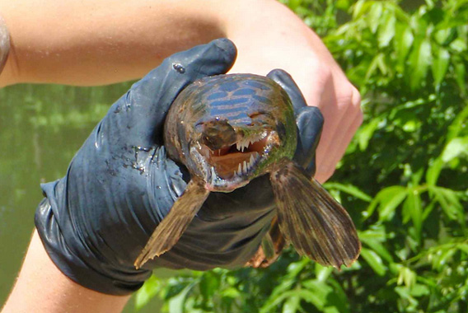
Q: Please tell me the depth of the snakehead fish @ (245, 153) as seen from the camera. Give it in metres.
A: 0.569 metres
Q: I need to know if the black rubber glove @ (152, 185) is closer than 2 metres to the camera. (Y/N)
A: Y
Q: Tell me the distance from the camera to the spot at pixel (352, 109). Give it in metres.
A: 0.780 metres
